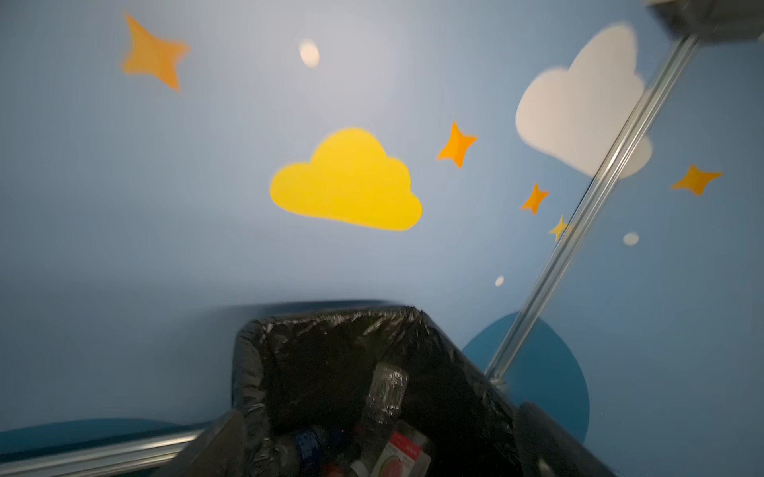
If the gripper moves 26 centimetres in the direction it points, is it still short of the bin seen at (248,372), or not? Yes or no? Answer: no
Operator question: is the bin seen at (248,372) on the right of the gripper? Yes or no? Answer: no
